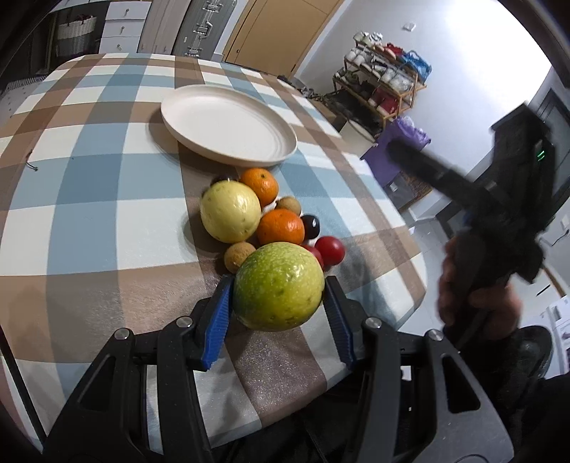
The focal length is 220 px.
Prompt: Which is the closer of the two, the surface at (349, 112) or the surface at (290, 379)? Answer in JSON.
Response: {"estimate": "surface at (290, 379)"}

Prompt: Along the viewing direction, how far away is the surface at (281, 372) (m)? Answer in JSON.
Response: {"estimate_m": 0.136}

Prompt: Can you tell if the surface at (153, 194) is more than 0.071 meters away from the camera? Answer in JSON.
Response: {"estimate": true}

Prompt: What is the distance between the surface at (199, 195) and the surface at (349, 112), measured point to point (m)? Answer in JSON.
Response: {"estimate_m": 1.662}

Prompt: From the camera, how far is the surface at (349, 204) (m)? Answer in JSON.
Response: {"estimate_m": 0.320}

Prompt: What's the depth of the surface at (134, 261) in this frame (m)? Answer in JSON.
Response: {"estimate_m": 0.134}

Prompt: What depth would a depth sensor at the camera report for the surface at (199, 195) (m)? Answer in JSON.
Response: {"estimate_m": 0.198}

Prompt: If you measured straight from the surface at (281, 372) to the surface at (349, 204) with a ruler, what would you get (m)? Answer in JSON.
Response: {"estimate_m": 0.253}

